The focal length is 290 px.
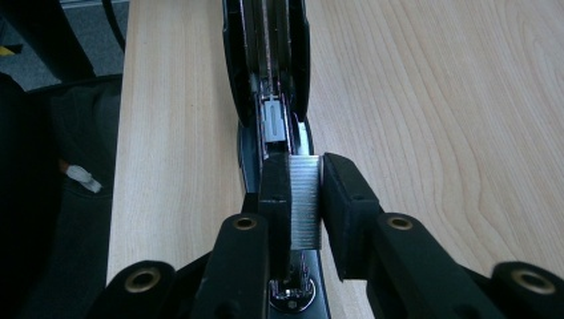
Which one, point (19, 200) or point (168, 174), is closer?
point (168, 174)

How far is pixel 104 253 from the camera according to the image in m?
0.268

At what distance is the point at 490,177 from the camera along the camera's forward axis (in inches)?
8.09

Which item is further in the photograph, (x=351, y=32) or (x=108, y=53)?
(x=108, y=53)

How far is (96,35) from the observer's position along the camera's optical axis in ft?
3.553

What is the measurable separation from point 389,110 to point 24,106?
0.334 m

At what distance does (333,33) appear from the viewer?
10.31 inches

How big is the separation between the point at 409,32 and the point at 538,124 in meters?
0.127

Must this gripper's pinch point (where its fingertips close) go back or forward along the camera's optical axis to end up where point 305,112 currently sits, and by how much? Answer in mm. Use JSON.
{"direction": "forward", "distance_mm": 67}

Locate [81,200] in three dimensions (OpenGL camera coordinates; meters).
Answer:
(-0.199, -0.041, -0.286)

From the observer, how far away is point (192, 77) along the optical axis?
24.4cm

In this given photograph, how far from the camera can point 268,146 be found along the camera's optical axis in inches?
6.86

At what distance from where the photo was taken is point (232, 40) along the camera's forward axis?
166 millimetres

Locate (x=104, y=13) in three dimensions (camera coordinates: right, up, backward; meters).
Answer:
(-0.693, 0.570, -1.123)

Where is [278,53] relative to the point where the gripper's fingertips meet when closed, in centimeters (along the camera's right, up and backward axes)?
(-1.1, 7.1, -6.5)

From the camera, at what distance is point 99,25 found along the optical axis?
1.102m

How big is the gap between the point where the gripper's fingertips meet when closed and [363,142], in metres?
0.120

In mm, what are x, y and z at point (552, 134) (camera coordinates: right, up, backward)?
(206, 18, -218)

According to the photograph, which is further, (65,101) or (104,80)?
(104,80)

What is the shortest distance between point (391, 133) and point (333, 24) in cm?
12.0

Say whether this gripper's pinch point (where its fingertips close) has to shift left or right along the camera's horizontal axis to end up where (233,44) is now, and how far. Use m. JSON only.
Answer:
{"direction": "left", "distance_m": 0.037}

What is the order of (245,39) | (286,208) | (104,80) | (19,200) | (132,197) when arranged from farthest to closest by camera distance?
(104,80) → (19,200) → (132,197) → (245,39) → (286,208)

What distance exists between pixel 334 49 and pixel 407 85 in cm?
7.0

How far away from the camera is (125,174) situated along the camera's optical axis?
0.210 m

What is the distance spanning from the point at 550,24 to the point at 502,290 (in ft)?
1.064

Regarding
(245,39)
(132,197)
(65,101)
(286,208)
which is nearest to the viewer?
(286,208)

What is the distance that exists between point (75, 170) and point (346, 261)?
310 millimetres
